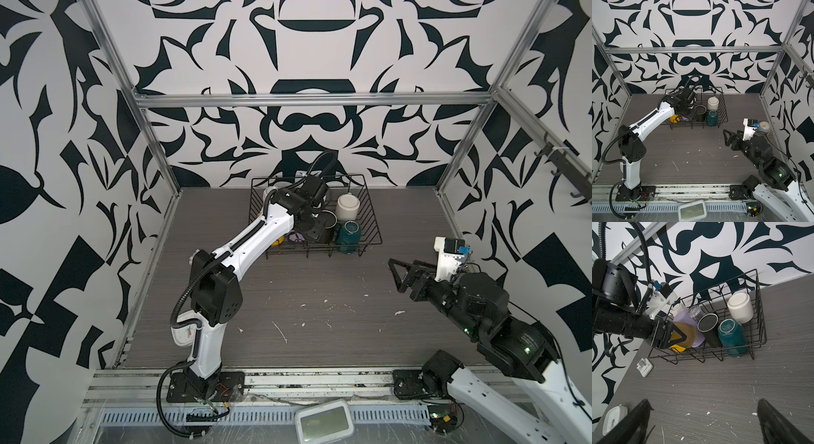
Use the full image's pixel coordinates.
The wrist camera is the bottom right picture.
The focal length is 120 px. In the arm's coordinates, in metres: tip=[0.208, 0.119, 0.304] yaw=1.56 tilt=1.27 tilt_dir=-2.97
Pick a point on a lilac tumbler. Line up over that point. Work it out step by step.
Lilac tumbler: at (682, 317)
Spot straight below the gripper: (768, 440)
Error right in the image ≈ -0.156 m
Error up in the image ≈ 0.323 m
Image right, in the arm's axes = (cos(yaw), sin(yaw)) = (cos(1.56), sin(1.56)) = (0.011, 1.000)
Image up, in the arm's axes = (-sin(yaw), cos(yaw)) = (-1.000, 0.011)
Move = error right * image right + error up * image up = -0.156 * (0.011, 1.000) + 0.323 * (-1.000, 0.011) = (-0.325, -0.152) m
New position = tip + move = (0.208, 0.119) + (-0.325, -0.152) = (-0.117, -0.033) m
Distance to move = sqrt((-0.325)^2 + (-0.152)^2) = 0.359 m
Already lined up (within 0.02 m)? 0.359 >= 0.02, so no
